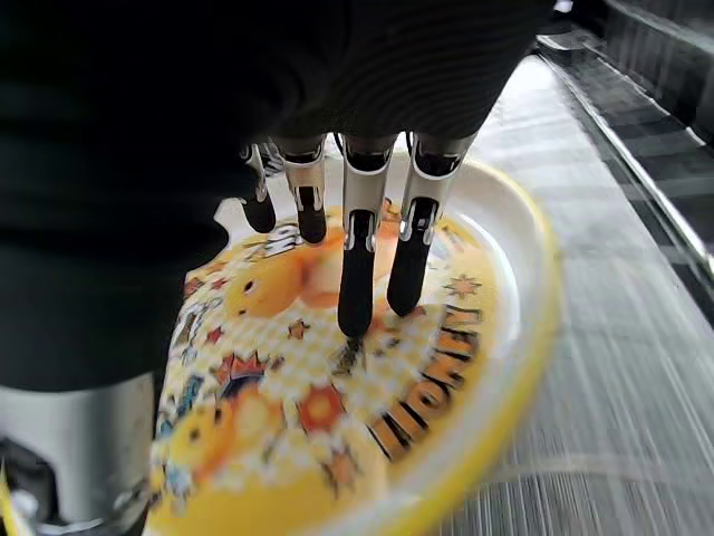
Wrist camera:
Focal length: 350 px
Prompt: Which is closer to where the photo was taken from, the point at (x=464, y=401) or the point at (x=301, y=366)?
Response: point at (x=464, y=401)

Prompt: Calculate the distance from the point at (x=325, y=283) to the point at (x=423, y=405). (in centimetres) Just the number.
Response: 7.0

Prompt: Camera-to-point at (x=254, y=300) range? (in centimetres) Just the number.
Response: 16.4

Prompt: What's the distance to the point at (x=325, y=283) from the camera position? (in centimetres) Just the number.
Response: 15.5

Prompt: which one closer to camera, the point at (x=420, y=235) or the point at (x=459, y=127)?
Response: point at (x=459, y=127)

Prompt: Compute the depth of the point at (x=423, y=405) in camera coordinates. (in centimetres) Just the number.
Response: 10.5

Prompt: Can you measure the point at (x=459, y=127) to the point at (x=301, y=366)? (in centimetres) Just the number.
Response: 9.1

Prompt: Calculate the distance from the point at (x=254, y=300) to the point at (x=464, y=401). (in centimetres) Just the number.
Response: 10.1

